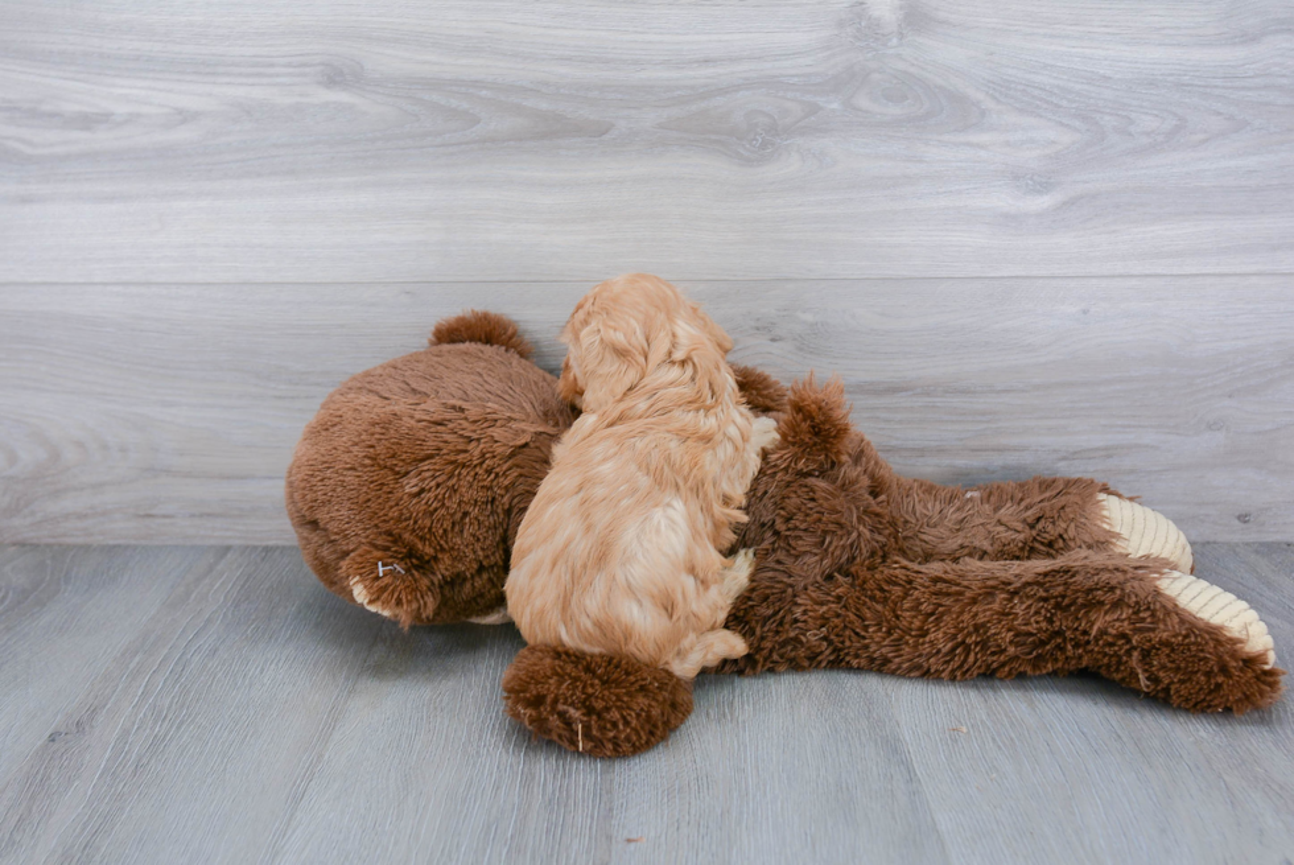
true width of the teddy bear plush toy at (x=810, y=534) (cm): 26.1
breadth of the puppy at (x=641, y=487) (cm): 12.9
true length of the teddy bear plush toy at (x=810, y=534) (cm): 68.7
